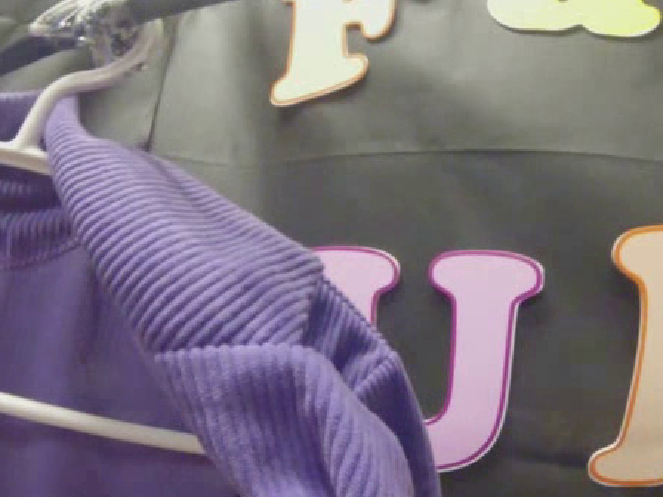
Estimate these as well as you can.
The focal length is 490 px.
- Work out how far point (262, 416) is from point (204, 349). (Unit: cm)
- 2 centimetres
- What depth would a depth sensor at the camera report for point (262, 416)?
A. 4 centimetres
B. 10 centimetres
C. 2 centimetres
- B
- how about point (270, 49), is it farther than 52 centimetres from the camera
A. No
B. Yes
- B
